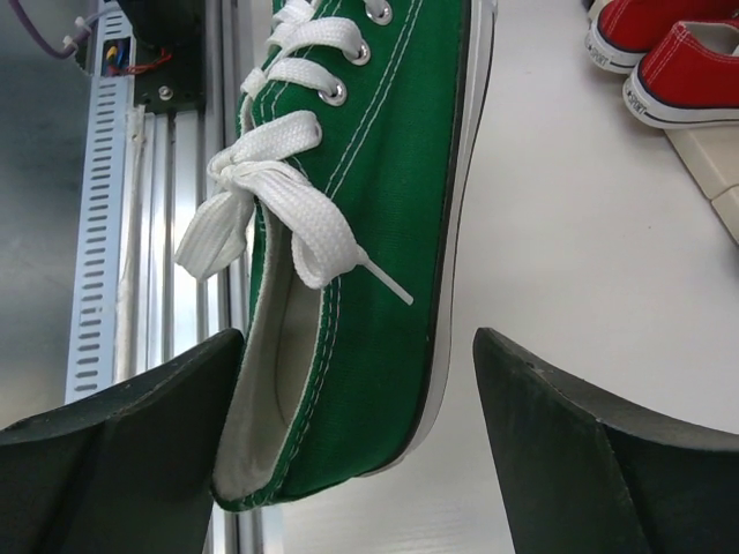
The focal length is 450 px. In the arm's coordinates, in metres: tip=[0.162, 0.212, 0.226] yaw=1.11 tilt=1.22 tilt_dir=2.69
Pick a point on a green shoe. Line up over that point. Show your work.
Green shoe: at (363, 106)
Where the gripper would land: (358, 342)
Gap right in the picture ≈ 0.002 m
Gap up in the picture ≈ 0.064 m
Picture right, in the arm's axes = (cos(yaw), sin(yaw)) = (cos(1.11), sin(1.11)) = (0.445, 0.896)
Picture up, in the arm's axes = (-sin(yaw), cos(yaw)) = (-0.896, 0.445)
Move = gap right × picture right + gap up × picture up = 0.002 × (0.445, 0.896) + 0.064 × (-0.896, 0.445) = (-0.056, 0.030) m
New position = tip + move = (0.162, 0.212) + (-0.056, 0.030) = (0.106, 0.242) m
Length of the move = √((-0.056)² + 0.030²) = 0.064 m
Lined up before the move (within 0.02 m)? 0.064 ≥ 0.02, so no
